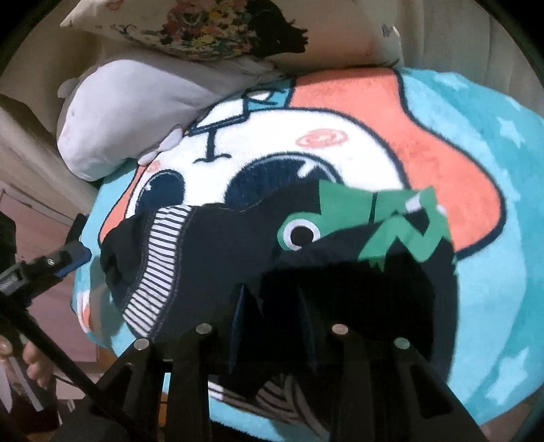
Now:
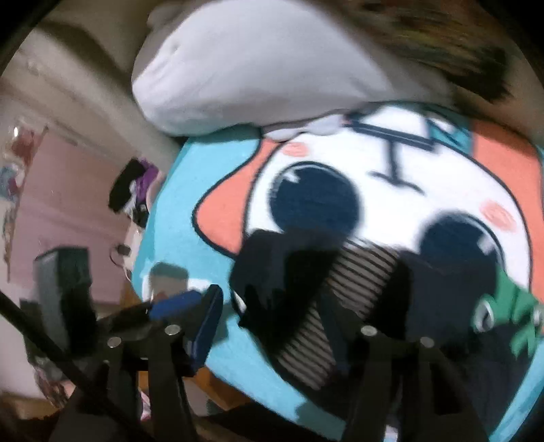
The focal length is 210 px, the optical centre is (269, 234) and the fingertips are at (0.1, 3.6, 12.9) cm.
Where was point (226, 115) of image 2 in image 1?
[109, 156]
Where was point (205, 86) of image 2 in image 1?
[89, 138]
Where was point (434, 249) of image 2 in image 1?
[238, 194]
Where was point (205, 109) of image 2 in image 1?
[95, 155]
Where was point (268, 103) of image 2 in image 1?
[125, 140]
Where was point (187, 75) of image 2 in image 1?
[80, 133]
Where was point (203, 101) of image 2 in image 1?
[91, 149]
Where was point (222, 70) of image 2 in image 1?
[96, 124]
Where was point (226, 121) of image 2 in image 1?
[111, 160]
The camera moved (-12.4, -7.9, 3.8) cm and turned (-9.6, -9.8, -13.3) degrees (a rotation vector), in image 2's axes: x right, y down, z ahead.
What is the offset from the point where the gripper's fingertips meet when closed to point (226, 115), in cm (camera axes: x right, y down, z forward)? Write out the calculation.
Same point in image 1: (109, 156)
Lens distortion: too large to triangulate
Estimated depth ≈ 21.4 cm
Right of the camera ≈ -5.0 cm
Down from the camera ≈ -13.9 cm
From the fingertips = (right, down, depth) - fingertips = (-5.0, -13.9, 21.4) - (0.1, 3.6, 12.9) = (-5.1, -17.5, 8.5) cm
Would the fingertips close on that exact spot? no
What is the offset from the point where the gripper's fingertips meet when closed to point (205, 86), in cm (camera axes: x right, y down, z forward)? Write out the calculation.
Same point in image 1: (89, 138)
Lens distortion: too large to triangulate
Estimated depth ≈ 17.3 cm
Right of the camera ≈ -6.8 cm
Down from the camera ≈ -15.6 cm
From the fingertips = (right, down, depth) - fingertips = (-6.8, -15.6, 17.3) - (0.1, 3.6, 12.9) = (-6.9, -19.2, 4.4) cm
Would the fingertips close on that exact spot? no
